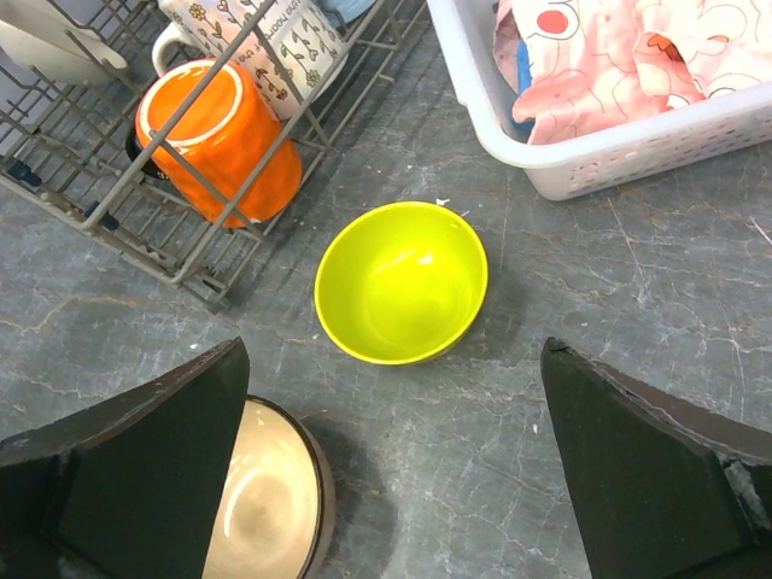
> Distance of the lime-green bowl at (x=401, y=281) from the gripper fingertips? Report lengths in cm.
about 23.0 cm
